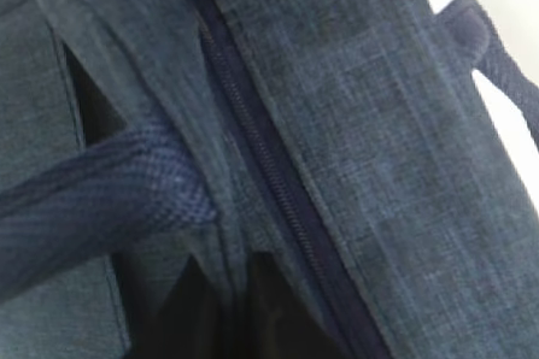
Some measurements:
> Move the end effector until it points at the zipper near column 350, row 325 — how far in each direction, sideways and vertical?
Right 23mm and down 3mm
